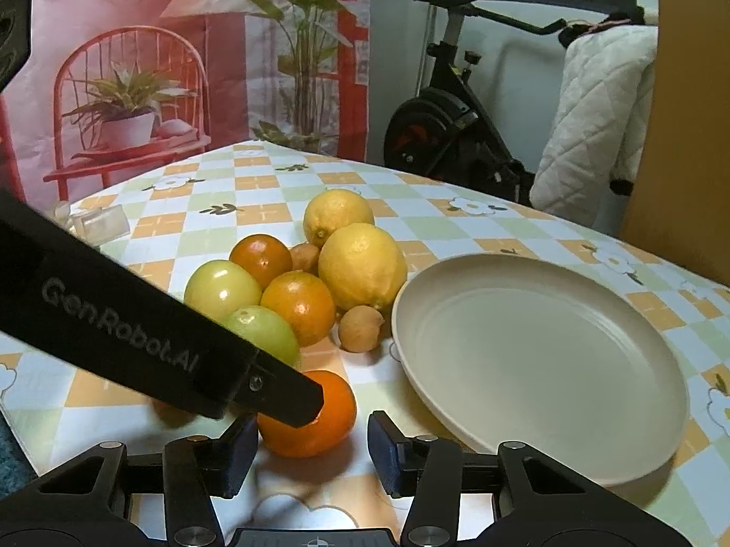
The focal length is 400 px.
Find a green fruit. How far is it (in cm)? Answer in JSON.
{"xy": [261, 326], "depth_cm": 18.5}
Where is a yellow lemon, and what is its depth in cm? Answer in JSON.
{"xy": [362, 264], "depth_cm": 23.1}
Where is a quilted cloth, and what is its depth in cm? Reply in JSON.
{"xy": [596, 143], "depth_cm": 56.4}
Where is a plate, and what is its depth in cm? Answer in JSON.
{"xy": [513, 348], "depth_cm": 22.5}
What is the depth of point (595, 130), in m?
0.551
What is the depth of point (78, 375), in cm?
21.3
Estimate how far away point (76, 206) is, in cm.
45.8
